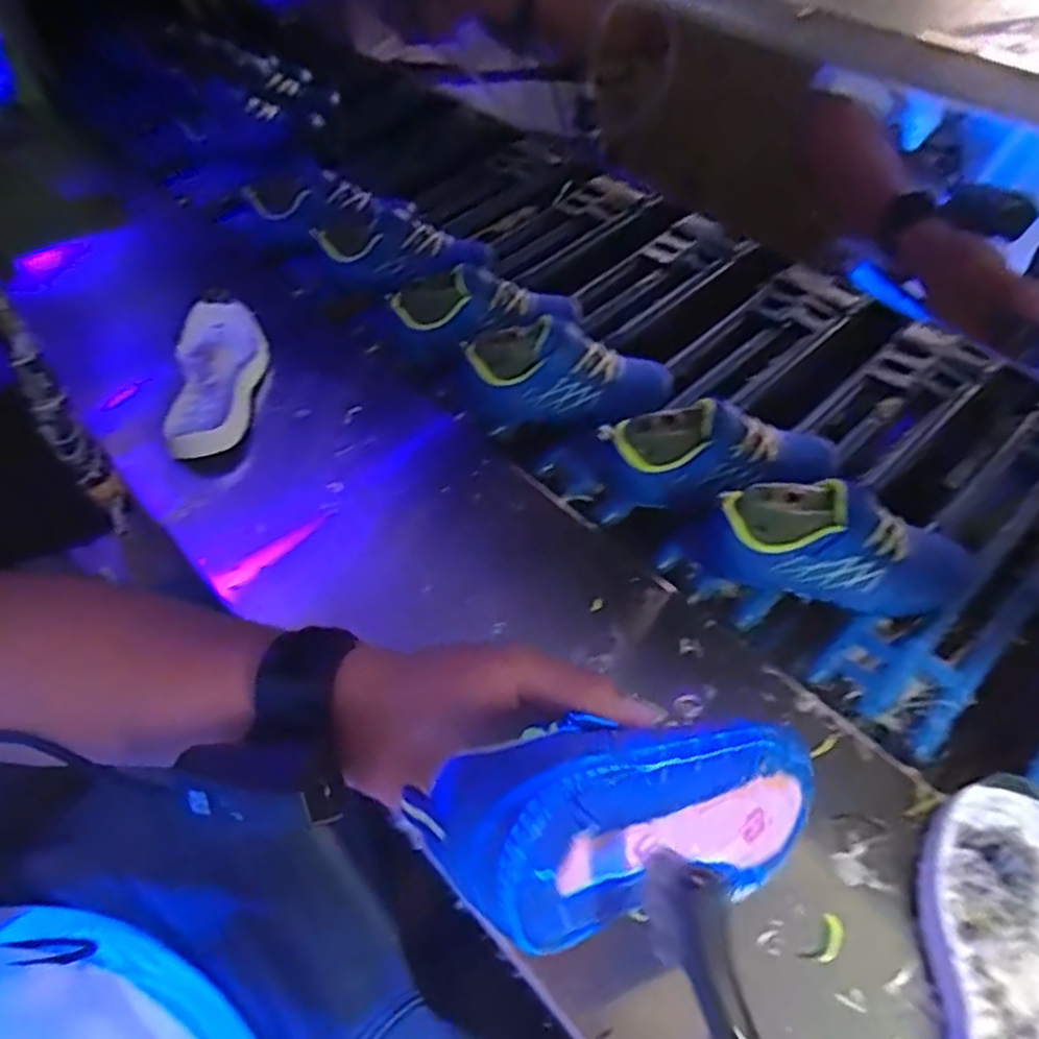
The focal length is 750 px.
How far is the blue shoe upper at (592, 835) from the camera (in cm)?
27.6
